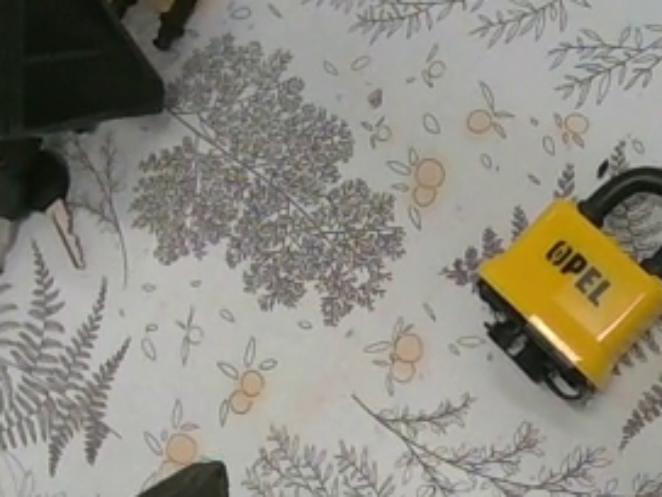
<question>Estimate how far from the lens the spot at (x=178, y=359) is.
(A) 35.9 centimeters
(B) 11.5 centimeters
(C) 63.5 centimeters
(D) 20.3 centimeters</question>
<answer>(A)</answer>
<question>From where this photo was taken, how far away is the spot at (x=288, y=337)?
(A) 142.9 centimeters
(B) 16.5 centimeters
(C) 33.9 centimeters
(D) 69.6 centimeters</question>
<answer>(C)</answer>
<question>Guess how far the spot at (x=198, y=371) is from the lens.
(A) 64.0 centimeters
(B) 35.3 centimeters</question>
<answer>(B)</answer>
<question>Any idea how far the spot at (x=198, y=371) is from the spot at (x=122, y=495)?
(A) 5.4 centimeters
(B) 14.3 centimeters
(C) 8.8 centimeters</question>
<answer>(A)</answer>
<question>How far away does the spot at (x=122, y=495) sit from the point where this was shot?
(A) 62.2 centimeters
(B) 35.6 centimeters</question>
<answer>(B)</answer>
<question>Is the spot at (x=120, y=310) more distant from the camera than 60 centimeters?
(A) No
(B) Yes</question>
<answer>(A)</answer>
